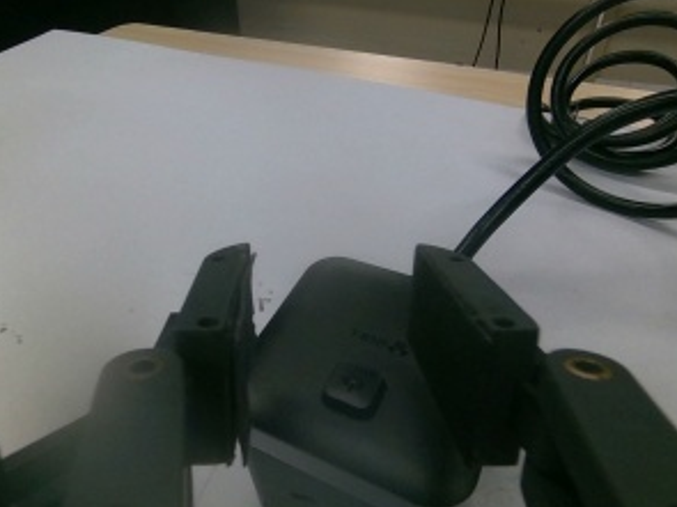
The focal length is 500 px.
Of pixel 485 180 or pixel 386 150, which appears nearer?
pixel 485 180

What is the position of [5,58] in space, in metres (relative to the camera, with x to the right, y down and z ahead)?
(-0.337, -0.198, 0.471)

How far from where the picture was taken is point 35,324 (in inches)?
8.15

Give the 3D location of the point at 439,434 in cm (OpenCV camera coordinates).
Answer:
(2.1, 3.8, 10.6)

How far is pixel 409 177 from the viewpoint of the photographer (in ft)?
0.916

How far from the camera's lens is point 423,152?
0.298 metres

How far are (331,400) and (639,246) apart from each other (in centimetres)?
18.3

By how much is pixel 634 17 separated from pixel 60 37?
52.4 centimetres

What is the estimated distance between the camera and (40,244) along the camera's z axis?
248 millimetres

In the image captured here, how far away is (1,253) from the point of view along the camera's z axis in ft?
0.801

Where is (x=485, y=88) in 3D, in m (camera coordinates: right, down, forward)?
(0.111, -0.126, 0.393)

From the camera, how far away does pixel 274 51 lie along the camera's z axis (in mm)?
482

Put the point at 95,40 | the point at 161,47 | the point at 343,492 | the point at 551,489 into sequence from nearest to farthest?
1. the point at 551,489
2. the point at 343,492
3. the point at 161,47
4. the point at 95,40

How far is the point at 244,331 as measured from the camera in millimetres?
88

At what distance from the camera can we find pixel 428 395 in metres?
0.112

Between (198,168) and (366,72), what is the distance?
0.654ft

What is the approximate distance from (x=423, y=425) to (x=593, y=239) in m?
0.166

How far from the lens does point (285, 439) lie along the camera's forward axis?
109mm

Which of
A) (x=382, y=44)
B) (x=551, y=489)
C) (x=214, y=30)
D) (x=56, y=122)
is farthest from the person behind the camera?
(x=382, y=44)

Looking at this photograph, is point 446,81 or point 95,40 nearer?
point 446,81

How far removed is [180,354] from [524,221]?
207 mm

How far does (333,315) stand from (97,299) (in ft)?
0.457

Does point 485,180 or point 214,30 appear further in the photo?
point 214,30
